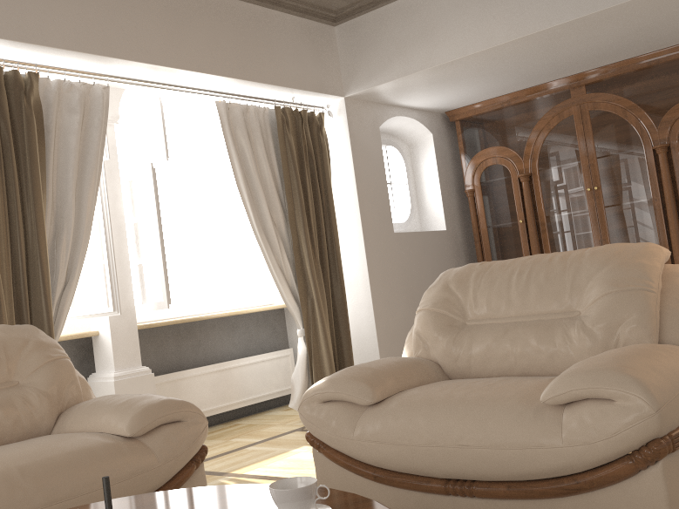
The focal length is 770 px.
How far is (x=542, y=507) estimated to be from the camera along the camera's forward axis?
7.70 feet

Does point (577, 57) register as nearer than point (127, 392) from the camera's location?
No

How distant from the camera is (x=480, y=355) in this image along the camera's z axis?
2.98 m

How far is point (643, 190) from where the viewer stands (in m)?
5.97

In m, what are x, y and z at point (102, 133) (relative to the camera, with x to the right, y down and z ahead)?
(-1.35, -0.69, 4.31)

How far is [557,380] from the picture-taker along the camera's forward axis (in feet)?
7.59

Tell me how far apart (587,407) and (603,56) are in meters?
4.19

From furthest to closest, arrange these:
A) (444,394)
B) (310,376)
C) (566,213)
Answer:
(566,213), (310,376), (444,394)

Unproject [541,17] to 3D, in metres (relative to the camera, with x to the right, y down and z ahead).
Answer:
(1.26, -1.48, 4.88)

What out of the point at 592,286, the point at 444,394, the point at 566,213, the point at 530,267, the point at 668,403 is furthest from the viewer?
the point at 566,213

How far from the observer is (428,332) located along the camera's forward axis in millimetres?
3159

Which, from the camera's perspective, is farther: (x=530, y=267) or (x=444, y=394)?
(x=530, y=267)

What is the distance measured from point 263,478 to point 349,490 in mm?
1069

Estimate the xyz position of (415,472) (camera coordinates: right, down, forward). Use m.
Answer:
(0.25, 0.72, 2.59)

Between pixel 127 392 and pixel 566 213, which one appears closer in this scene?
pixel 127 392

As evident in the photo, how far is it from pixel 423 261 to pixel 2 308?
11.9 ft

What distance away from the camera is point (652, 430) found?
211 cm

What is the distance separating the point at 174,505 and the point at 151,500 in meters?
0.11

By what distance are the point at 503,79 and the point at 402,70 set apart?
96cm

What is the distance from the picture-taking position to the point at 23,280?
377 centimetres

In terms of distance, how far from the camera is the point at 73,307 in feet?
15.0

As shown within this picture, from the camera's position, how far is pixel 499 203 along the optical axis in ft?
22.0

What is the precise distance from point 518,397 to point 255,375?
3.66 m
